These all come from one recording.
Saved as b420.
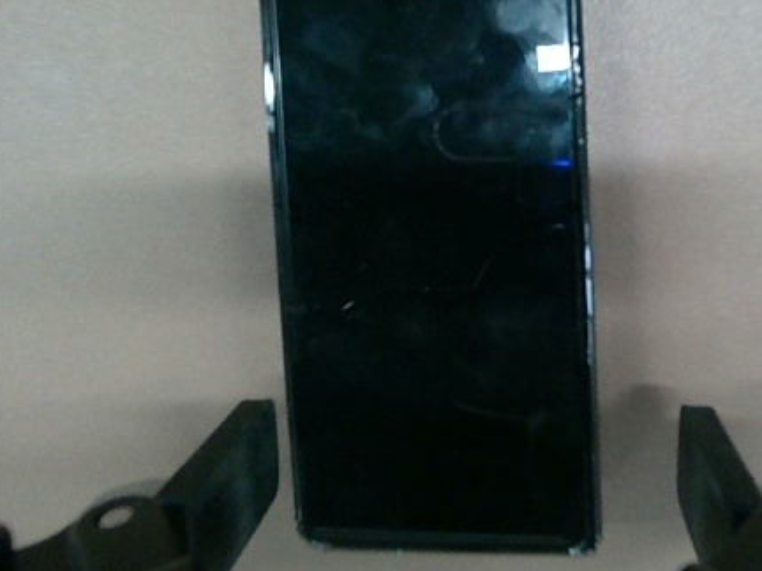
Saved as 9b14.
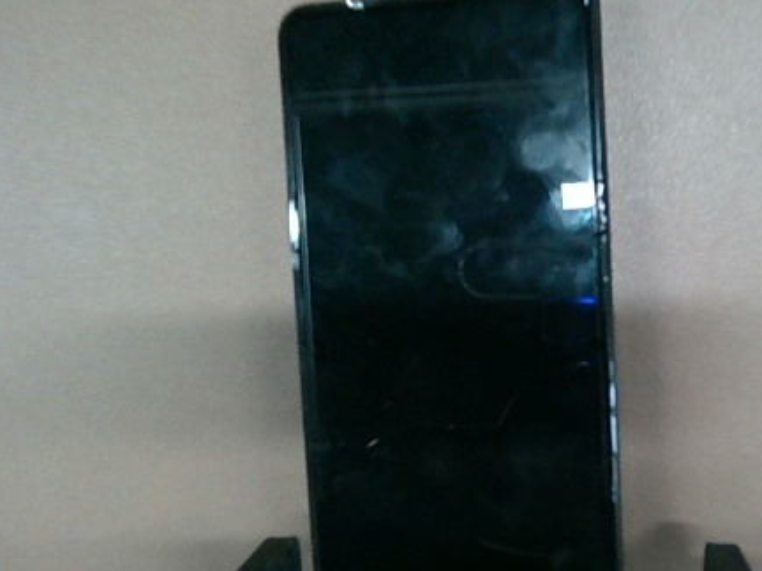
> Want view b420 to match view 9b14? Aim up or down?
up
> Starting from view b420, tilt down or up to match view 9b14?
up
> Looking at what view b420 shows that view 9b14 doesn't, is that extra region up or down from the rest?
down
